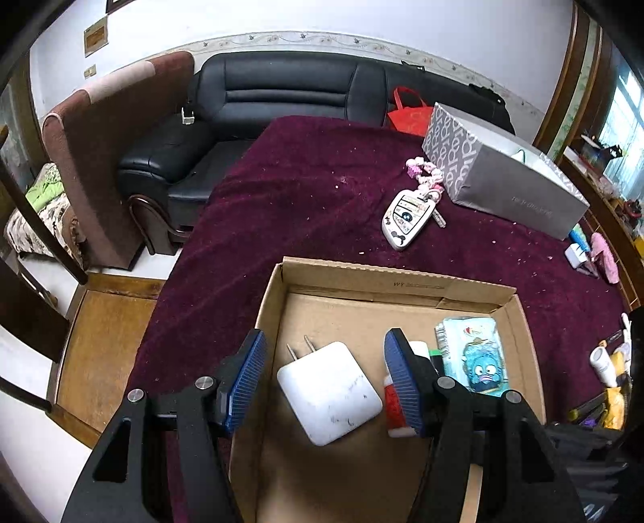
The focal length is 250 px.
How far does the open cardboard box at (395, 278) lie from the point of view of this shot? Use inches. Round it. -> ~6 in
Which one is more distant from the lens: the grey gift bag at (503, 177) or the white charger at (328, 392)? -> the grey gift bag
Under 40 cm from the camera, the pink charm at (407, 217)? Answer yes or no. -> yes
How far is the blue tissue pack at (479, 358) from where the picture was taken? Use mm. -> ~145 mm
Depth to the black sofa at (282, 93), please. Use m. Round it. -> ~0.94 m
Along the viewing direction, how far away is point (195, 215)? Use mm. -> ~859 mm
